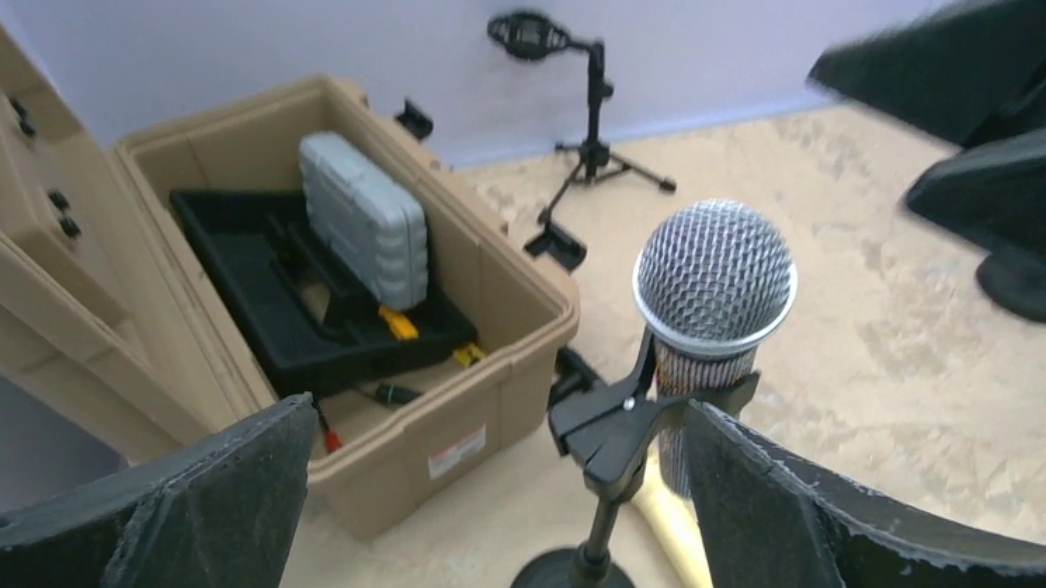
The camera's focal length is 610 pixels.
[request] Measure how far the black tripod stand at [525, 31] and the microphone at [715, 270] are from each other.
[reply] Best guess: 608 mm.
[request] Can you estimate how wide the microphone at [715, 270] actually is?
[reply] 50 mm or so.
[request] How far away from the viewer does the black tripod stand at [525, 31] sit?
[reply] About 705 mm.
[request] Tell me which of the black round-base stand at [1021, 298] and the microphone at [715, 270] sits nearer to the lens.
[reply] The microphone is the nearer one.
